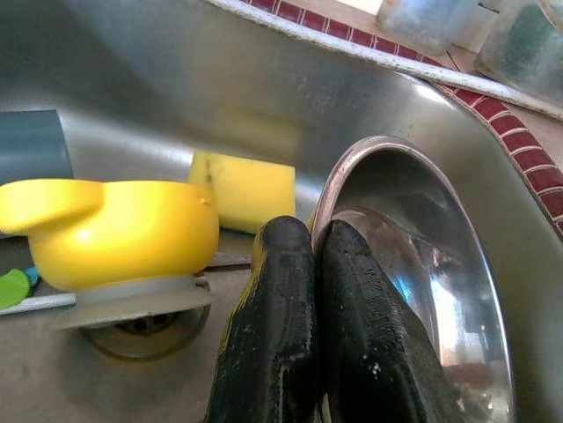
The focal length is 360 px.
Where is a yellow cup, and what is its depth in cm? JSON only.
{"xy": [97, 233], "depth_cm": 16.3}
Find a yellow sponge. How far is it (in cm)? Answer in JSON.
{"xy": [252, 189], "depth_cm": 29.4}
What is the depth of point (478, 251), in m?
0.182
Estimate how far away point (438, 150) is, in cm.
26.9
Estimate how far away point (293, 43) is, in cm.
24.9
